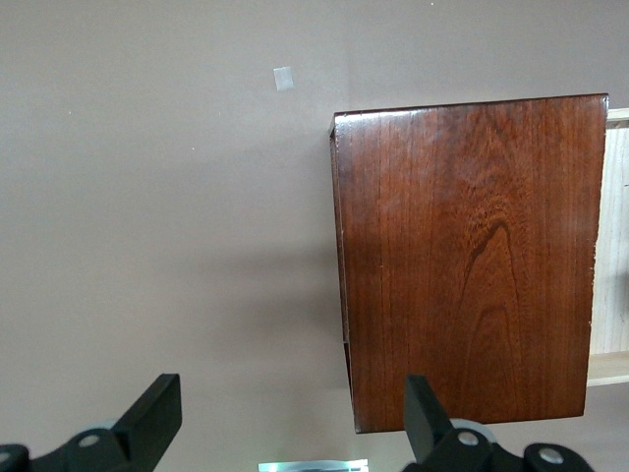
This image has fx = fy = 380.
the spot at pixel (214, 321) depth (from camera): 61.5 cm.
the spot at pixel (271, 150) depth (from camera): 56.2 cm.
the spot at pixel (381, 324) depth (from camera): 39.4 cm.
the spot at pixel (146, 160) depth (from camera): 56.4 cm.
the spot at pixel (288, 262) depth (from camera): 59.7 cm.
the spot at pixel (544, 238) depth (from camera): 37.7 cm.
